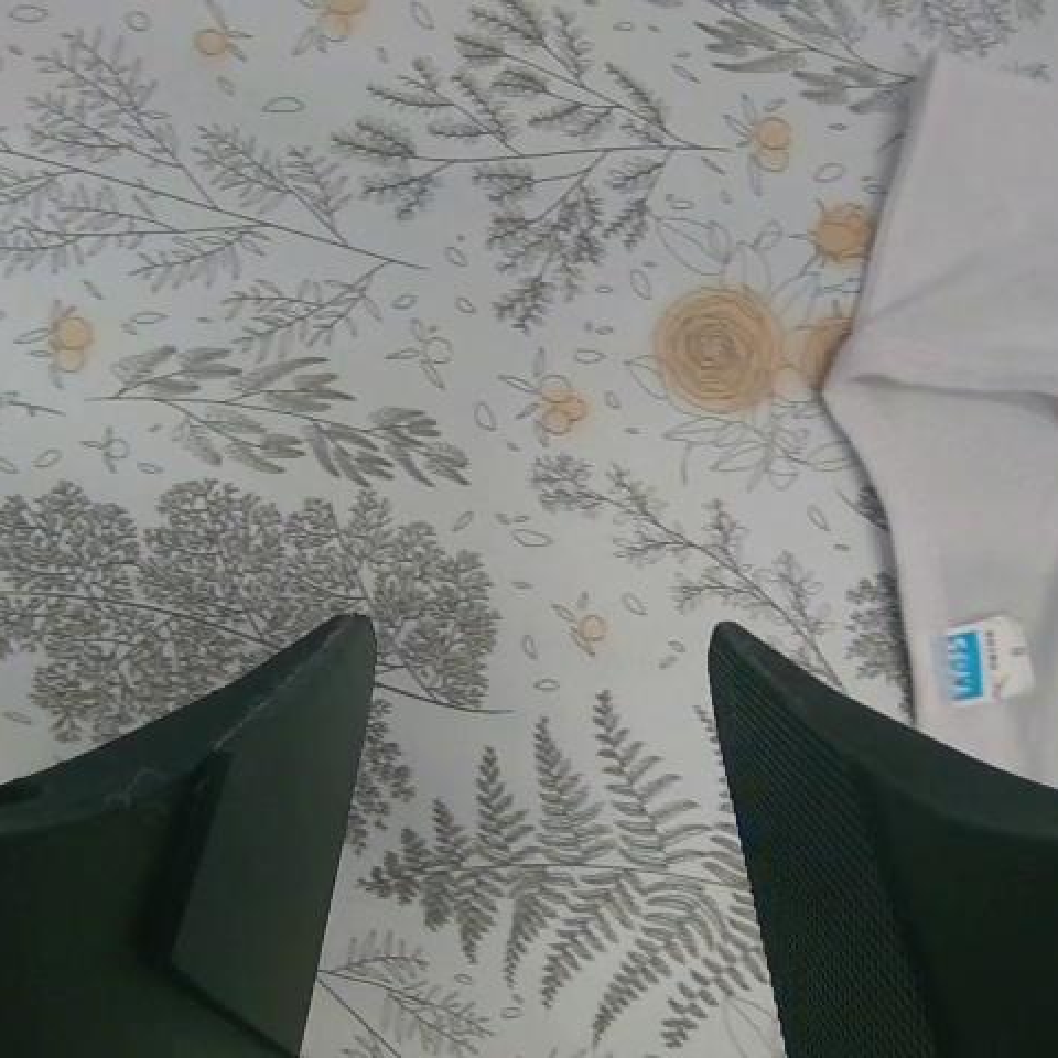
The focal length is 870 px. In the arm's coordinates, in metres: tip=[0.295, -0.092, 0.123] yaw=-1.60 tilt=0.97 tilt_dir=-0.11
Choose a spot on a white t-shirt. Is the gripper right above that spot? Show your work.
White t-shirt: pixel (1048, 391)
Where the gripper would land: (496, 628)
Offset right in the image ≈ 0.172 m
Offset up in the image ≈ 0.075 m
Image right, in the arm's axes = (cos(yaw), sin(yaw)) = (cos(-1.60), sin(-1.60)) = (-0.029, -1.000)
Image up, in the arm's axes = (-sin(yaw), cos(yaw)) = (1.000, -0.029)
Move = offset right · image right + offset up · image up = 0.172 · (-0.029, -1.000) + 0.075 · (1.000, -0.029) = (0.070, -0.174) m
Target = tip + move = (0.295, -0.092) + (0.070, -0.174) = (0.365, -0.266) m
Length of the move = √(0.070² + (-0.174)²) = 0.188 m
Lined up (within 0.02 m)? 0.188 ≥ 0.02, so no
